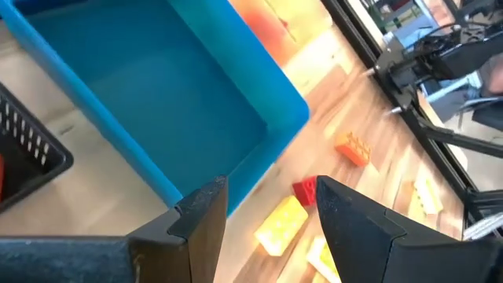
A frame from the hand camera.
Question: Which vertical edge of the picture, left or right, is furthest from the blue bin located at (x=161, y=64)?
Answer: right

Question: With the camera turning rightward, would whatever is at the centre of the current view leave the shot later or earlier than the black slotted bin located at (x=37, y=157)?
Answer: later

